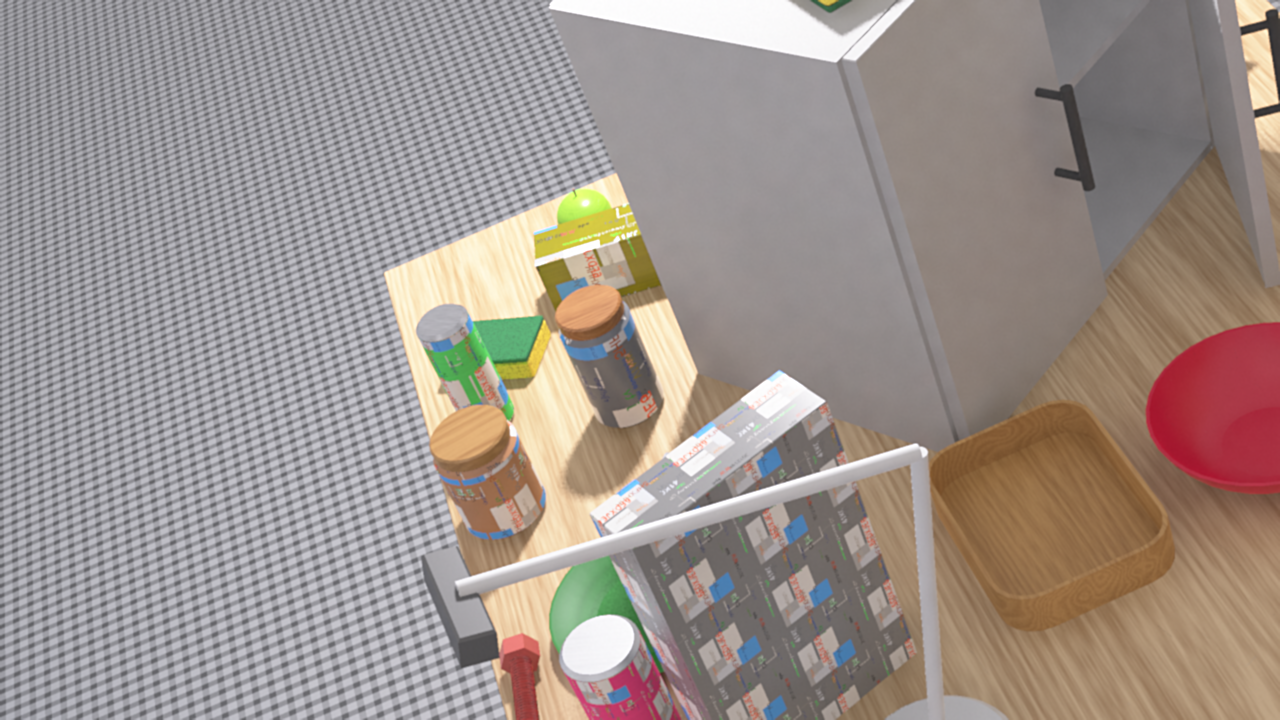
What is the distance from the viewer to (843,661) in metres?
1.636

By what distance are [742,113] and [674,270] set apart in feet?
0.874

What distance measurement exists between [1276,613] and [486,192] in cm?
226.1

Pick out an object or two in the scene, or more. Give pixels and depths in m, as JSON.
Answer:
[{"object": "bolt", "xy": [521, 672], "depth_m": 1.774}, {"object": "can", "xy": [461, 359], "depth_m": 1.990}]

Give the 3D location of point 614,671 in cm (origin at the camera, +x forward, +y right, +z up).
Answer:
(160.7, -1.9, -23.7)

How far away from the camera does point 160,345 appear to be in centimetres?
364.8

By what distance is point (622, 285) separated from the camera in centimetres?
214.0

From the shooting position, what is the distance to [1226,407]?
1.764 metres

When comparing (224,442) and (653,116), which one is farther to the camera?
(224,442)

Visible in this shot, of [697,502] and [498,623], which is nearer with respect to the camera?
[697,502]

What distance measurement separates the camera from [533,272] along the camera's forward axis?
87.86 inches

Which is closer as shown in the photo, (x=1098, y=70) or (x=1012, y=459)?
(x=1012, y=459)

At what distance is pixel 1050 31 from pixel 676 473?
626mm

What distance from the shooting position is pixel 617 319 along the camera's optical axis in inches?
75.87

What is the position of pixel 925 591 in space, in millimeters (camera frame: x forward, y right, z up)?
(1472, 199, -161)

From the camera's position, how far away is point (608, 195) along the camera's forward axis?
90.27 inches

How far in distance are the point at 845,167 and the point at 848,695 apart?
413 millimetres

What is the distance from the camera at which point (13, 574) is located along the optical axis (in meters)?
3.303
